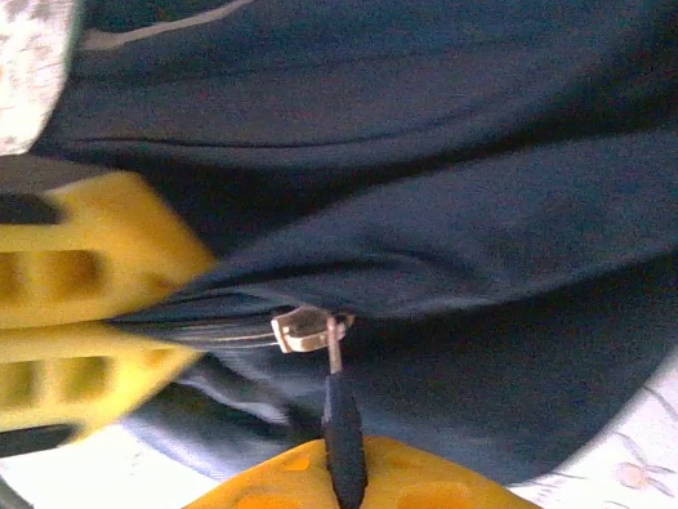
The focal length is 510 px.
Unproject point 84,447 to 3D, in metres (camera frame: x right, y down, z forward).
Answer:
(-0.167, 0.127, 0.324)

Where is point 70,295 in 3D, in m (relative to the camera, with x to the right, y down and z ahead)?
(-0.051, 0.008, 0.096)

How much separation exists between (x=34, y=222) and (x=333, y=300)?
5.9 centimetres

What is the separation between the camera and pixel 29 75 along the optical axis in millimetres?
421

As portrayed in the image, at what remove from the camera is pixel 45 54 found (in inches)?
16.09

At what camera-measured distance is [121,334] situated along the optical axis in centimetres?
10.1

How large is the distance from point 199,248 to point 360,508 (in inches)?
2.88

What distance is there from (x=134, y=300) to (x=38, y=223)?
0.023 meters

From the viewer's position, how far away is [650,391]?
16.1cm

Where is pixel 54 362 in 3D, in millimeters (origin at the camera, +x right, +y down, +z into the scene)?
(-56, 21, 99)

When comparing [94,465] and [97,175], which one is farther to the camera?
[94,465]

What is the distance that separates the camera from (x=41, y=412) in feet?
0.324

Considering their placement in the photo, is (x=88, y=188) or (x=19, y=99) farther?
(x=19, y=99)

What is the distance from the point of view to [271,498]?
7.0cm

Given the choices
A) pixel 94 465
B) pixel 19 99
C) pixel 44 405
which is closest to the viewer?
pixel 44 405

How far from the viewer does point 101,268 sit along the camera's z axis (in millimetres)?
99

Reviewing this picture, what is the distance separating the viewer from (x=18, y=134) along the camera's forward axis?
0.419 m

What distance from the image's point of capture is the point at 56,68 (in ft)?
1.304

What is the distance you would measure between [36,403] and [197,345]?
0.107ft

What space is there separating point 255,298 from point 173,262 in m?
0.019

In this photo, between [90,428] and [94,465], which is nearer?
[90,428]

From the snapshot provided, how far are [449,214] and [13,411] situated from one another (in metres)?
0.099

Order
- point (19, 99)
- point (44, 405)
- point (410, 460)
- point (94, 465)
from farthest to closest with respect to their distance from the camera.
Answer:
point (19, 99)
point (94, 465)
point (44, 405)
point (410, 460)
